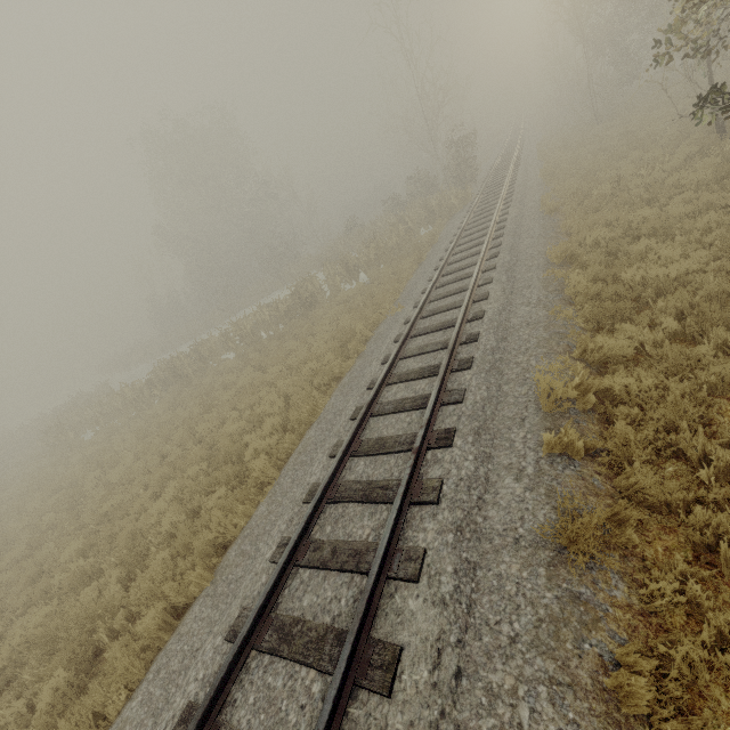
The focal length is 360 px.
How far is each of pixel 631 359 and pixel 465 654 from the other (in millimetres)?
5283

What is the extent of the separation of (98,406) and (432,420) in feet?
78.4

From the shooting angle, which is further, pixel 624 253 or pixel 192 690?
pixel 624 253

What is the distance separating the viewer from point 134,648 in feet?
19.8

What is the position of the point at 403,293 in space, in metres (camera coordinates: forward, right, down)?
(14.42, 1.51, -2.82)

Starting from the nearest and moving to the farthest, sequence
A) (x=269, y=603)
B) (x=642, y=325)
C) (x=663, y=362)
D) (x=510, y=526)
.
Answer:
(x=510, y=526)
(x=269, y=603)
(x=663, y=362)
(x=642, y=325)

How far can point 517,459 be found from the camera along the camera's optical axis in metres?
5.05

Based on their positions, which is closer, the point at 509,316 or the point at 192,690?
the point at 192,690

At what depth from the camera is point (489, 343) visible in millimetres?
7660

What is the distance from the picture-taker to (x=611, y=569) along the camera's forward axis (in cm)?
371

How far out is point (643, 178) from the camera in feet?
38.4

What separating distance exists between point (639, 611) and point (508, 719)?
1595 mm

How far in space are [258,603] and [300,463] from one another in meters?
3.13

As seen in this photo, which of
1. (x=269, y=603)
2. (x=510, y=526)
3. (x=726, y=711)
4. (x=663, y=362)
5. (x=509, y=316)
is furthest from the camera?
(x=509, y=316)

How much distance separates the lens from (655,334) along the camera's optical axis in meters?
5.98

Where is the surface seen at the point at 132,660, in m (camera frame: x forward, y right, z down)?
(5.33, -3.39, 4.32)

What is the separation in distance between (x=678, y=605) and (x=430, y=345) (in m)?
6.19

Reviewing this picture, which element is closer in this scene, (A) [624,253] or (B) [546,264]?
(A) [624,253]

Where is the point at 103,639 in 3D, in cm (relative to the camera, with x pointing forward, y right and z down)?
(650, -466, 488)

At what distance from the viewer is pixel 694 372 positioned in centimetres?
511

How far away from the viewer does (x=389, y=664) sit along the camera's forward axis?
353 centimetres

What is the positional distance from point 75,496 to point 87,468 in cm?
240

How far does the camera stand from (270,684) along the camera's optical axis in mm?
3979
